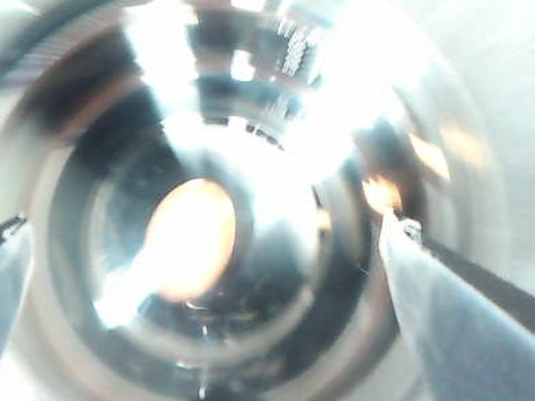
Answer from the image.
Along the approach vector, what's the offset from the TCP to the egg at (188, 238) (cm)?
17.7 cm.
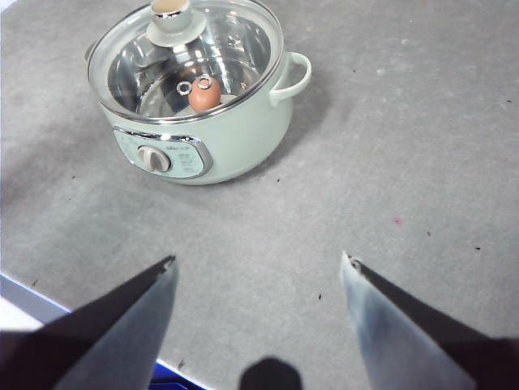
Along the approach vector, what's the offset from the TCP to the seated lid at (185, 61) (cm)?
42.9 cm.
